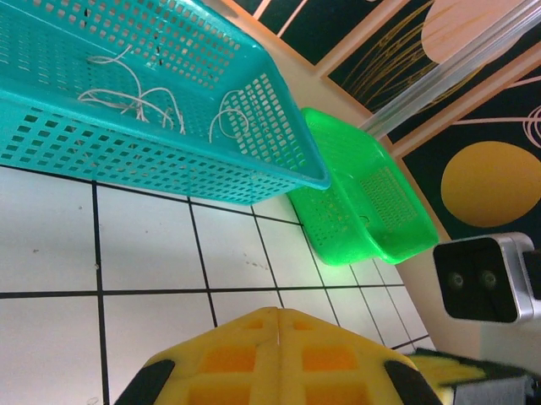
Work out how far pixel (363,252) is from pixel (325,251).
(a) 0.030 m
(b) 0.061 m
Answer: (b)
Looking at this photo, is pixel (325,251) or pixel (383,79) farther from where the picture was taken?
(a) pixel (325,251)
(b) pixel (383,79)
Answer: (b)
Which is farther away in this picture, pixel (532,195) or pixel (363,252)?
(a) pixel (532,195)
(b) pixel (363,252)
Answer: (a)
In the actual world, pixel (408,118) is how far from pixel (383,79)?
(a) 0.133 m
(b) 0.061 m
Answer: (a)
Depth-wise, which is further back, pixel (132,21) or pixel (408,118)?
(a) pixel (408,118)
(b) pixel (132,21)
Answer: (a)
